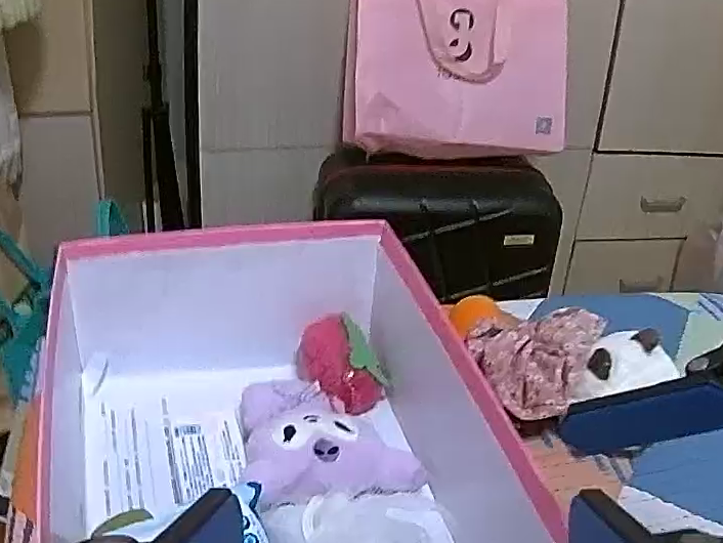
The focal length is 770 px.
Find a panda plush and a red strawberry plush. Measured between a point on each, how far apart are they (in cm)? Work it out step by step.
Panda plush: at (624, 361), depth ≈ 45.0 cm
Red strawberry plush: at (344, 361), depth ≈ 45.9 cm
Difference across the image ≈ 16.9 cm
Depth difference = 45.9 − 45.0 = 0.9 cm
Straight-line distance = √(difference across the image² + depth difference²) = √(16.9² + 0.9²) = 16.9 cm
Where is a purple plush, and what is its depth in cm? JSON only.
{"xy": [324, 454], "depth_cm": 40.1}
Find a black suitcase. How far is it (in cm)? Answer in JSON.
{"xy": [441, 226], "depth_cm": 105.2}
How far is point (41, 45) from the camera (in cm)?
108.3
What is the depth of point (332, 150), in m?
1.182
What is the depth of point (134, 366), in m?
0.471
